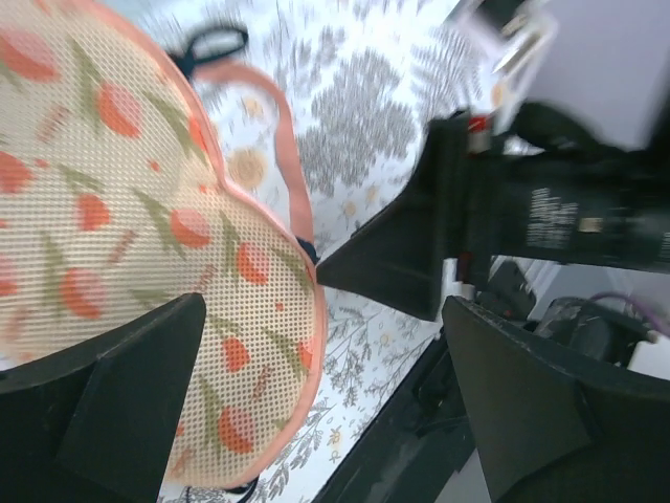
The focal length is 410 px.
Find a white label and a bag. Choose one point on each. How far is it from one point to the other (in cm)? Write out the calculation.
White label: at (552, 219), depth ≈ 19.6 cm
Bag: at (124, 219), depth ≈ 23.2 cm
Gap across the image ≈ 22.4 cm
Depth gap = 23.2 - 19.6 = 3.6 cm
Total distance = √(gap across the image² + depth gap²) = √(22.4² + 3.6²) = 22.7 cm
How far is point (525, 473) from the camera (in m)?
0.09
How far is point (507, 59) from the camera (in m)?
0.19
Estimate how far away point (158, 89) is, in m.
0.23
